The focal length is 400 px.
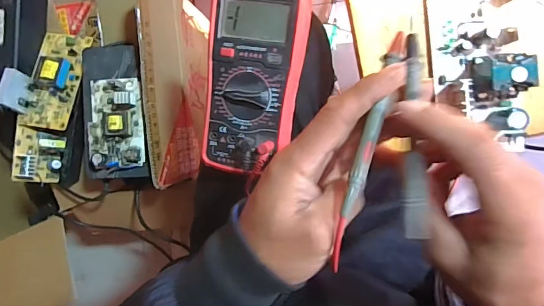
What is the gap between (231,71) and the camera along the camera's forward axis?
379 millimetres

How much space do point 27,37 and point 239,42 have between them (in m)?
0.423

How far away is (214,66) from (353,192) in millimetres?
209

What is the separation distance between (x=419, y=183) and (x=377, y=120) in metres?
0.045

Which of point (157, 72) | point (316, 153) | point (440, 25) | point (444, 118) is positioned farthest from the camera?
point (157, 72)

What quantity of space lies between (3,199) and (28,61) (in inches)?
17.60

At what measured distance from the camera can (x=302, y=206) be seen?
9.67 inches

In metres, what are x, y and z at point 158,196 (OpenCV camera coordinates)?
(-0.194, 0.075, 0.683)

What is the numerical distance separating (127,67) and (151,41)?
0.055 meters

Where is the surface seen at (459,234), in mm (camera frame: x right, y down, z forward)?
(110, 48, 234)

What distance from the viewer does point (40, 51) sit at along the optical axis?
0.619 m

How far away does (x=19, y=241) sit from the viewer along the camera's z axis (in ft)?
2.224

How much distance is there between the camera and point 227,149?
395mm

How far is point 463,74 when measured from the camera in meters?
0.347

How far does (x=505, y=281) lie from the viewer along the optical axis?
22.4 centimetres

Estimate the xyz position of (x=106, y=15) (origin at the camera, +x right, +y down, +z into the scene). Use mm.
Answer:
(-265, -220, 639)

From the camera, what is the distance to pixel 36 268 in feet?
2.182

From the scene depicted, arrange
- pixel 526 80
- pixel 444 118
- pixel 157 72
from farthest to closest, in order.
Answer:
1. pixel 157 72
2. pixel 526 80
3. pixel 444 118

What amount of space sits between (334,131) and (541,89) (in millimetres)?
234

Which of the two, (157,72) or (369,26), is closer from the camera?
(369,26)

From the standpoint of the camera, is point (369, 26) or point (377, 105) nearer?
point (377, 105)

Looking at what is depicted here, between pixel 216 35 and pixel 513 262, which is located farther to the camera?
pixel 216 35

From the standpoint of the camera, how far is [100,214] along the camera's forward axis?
2.338 ft
